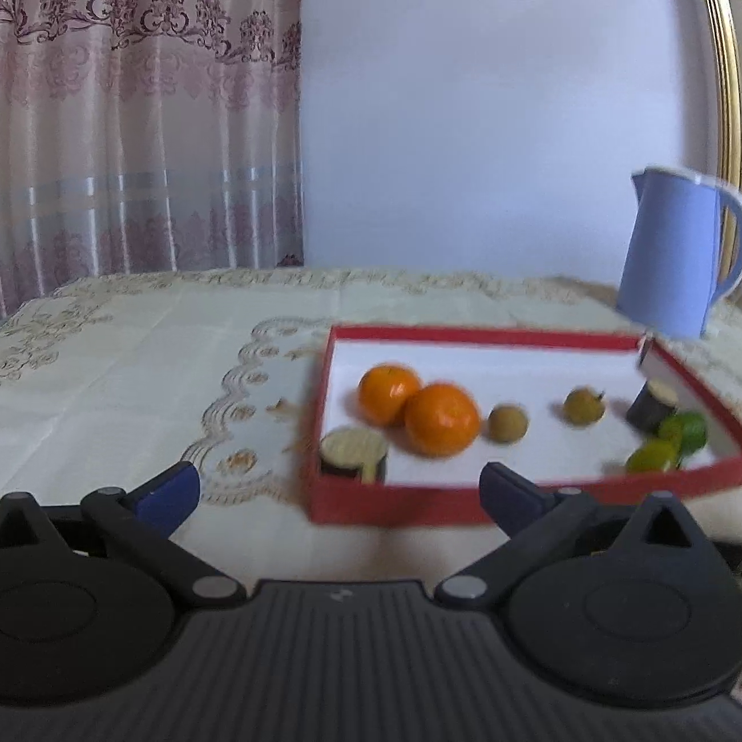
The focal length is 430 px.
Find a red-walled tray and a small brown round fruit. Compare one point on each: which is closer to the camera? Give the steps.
Red-walled tray: pixel (534, 364), depth: about 35.0 cm
Small brown round fruit: pixel (509, 423), depth: about 24.9 cm
Depths: 24.9 < 35.0
Answer: small brown round fruit
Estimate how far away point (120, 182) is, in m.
0.79
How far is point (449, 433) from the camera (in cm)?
23.1
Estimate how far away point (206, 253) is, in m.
1.02
